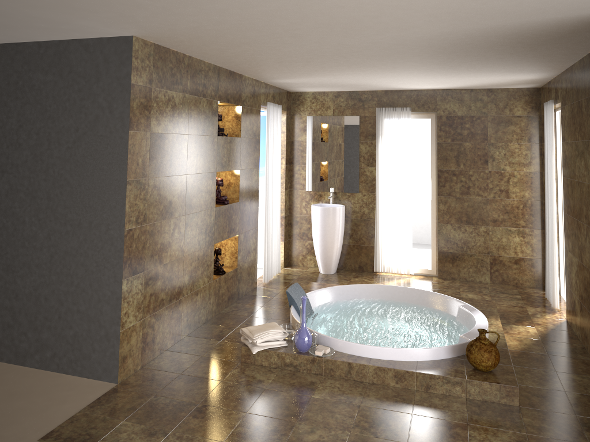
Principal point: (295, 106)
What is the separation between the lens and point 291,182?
23.7 feet

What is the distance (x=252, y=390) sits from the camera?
11.3 feet

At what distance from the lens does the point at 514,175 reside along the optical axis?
20.8ft

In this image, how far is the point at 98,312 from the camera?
361cm

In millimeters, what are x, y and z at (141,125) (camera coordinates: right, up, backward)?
(-1172, -142, -3801)

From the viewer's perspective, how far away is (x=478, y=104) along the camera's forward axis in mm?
6549

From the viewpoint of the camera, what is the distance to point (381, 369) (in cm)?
358

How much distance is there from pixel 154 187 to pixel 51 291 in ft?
3.46

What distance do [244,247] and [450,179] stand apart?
2.86 metres

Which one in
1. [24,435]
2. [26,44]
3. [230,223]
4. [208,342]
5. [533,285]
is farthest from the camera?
[533,285]

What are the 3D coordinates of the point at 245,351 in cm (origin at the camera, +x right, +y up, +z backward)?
(-39, -192, -390)

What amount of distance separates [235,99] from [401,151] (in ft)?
8.47

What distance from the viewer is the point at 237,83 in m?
5.52

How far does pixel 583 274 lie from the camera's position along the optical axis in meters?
4.33

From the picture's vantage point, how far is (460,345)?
12.5 feet

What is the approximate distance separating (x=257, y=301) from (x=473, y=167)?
10.6ft

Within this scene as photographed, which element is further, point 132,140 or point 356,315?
point 356,315

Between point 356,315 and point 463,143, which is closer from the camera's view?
point 356,315

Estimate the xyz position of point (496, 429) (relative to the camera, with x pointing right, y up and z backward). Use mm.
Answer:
(1220, -1960, -3017)

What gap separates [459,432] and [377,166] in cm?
403

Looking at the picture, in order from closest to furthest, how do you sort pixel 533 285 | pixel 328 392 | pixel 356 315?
pixel 328 392, pixel 356 315, pixel 533 285

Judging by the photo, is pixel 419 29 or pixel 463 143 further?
pixel 463 143

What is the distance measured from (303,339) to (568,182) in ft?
9.79
